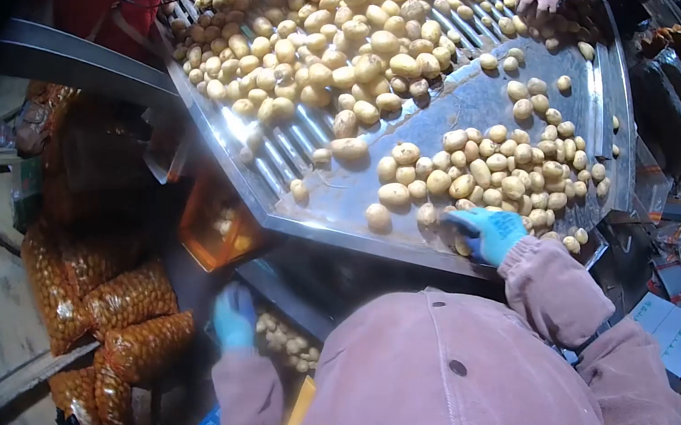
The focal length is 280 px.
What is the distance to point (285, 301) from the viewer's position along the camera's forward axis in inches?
25.63

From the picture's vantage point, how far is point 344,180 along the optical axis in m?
0.498

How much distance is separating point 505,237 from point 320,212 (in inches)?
12.44

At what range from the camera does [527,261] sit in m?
0.291

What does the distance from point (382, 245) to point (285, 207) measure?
0.196 metres

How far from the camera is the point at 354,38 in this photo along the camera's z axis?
1.421ft

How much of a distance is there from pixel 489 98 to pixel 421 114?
13.9cm

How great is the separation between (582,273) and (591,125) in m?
0.382

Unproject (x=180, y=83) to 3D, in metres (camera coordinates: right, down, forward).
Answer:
(-0.351, -0.280, 0.480)

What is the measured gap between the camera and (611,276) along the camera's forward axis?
0.869 metres

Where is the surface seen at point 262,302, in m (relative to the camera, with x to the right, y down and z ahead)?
(-0.238, 0.262, 0.777)

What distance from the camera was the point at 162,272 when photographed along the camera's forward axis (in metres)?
1.404

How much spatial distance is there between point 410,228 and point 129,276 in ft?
4.810

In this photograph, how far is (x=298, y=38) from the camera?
0.471 meters

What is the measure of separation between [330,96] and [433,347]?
442 millimetres

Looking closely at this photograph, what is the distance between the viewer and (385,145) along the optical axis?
479mm

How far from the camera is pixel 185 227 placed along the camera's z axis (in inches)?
29.85

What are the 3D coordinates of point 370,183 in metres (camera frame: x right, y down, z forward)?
(0.053, -0.051, 0.490)
